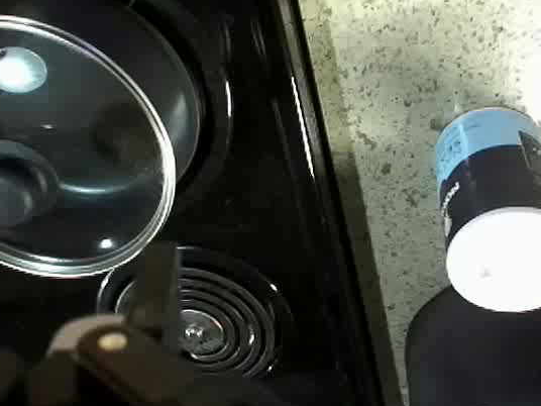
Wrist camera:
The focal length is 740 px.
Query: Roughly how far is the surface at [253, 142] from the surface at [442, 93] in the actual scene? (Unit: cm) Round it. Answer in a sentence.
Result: That's roughly 15 centimeters.
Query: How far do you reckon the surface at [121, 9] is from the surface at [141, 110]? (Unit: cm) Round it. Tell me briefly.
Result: 9 centimeters
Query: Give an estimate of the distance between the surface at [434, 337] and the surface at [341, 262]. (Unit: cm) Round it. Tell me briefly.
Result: About 11 centimeters apart.
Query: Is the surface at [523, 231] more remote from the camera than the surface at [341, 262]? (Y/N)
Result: N
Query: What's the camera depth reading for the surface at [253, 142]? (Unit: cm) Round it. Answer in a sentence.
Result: It's roughly 57 centimeters from the lens.
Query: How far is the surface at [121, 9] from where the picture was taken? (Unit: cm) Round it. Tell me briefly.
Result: Somewhere near 50 centimeters.
